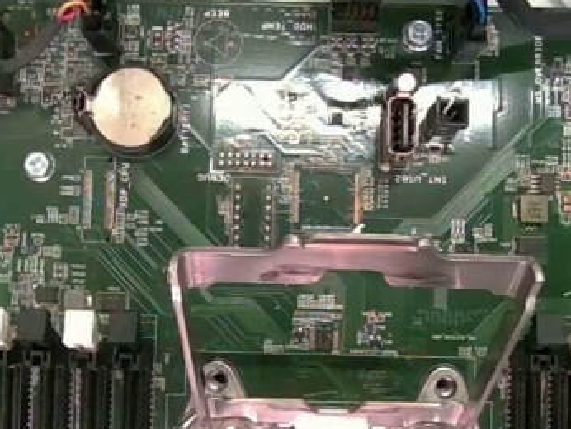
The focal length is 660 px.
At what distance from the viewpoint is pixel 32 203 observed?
165 mm

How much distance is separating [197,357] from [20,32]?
0.094 meters

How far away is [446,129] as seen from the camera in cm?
16.2

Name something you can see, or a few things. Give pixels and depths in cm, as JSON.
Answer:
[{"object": "green motherboard", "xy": [301, 193], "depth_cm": 16.5}]

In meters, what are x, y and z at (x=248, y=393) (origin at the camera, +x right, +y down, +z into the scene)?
(-0.009, 0.044, 0.157)

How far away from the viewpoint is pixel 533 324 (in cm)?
14.9

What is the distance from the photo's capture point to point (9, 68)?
0.155 metres

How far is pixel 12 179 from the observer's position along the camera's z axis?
165 mm

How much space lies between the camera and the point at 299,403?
151mm

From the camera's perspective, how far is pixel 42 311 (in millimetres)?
144

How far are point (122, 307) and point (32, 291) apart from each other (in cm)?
2.3

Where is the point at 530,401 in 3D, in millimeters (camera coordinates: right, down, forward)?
(59, 45, 154)

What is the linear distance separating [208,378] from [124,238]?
41 mm

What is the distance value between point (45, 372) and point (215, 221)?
5.5cm

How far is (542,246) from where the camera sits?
16.3 cm
